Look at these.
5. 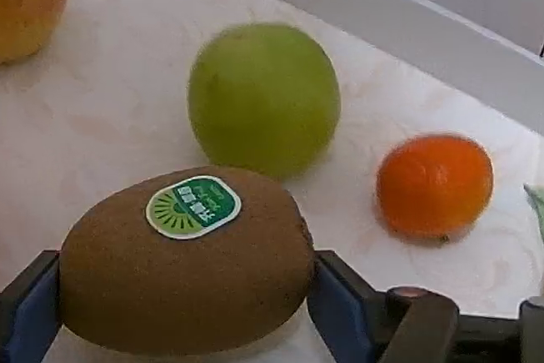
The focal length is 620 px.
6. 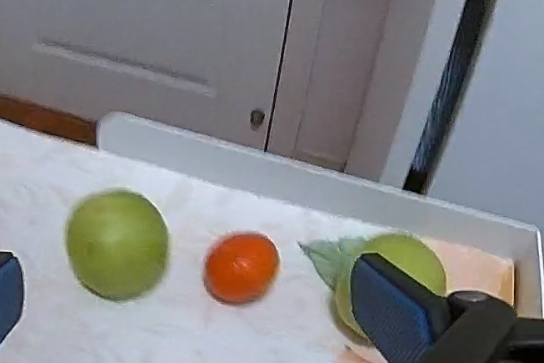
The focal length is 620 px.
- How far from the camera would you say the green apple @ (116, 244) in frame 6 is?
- Looking through the camera, the green apple @ (116, 244) in frame 6 is about 296 mm away.
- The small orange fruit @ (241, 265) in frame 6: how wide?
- The true width of the small orange fruit @ (241, 265) in frame 6 is 39 mm.
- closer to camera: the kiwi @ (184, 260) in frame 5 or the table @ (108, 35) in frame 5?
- In the depth comparison of the kiwi @ (184, 260) in frame 5 and the table @ (108, 35) in frame 5, the closer one is the kiwi.
